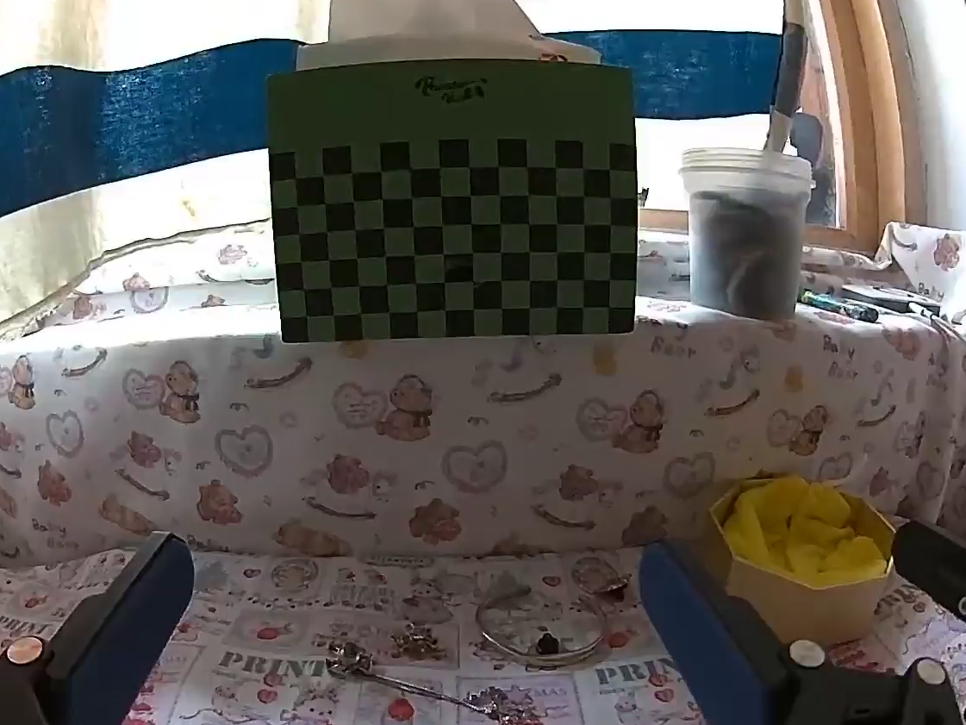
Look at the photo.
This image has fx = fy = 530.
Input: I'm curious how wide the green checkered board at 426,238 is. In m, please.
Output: 0.091 meters
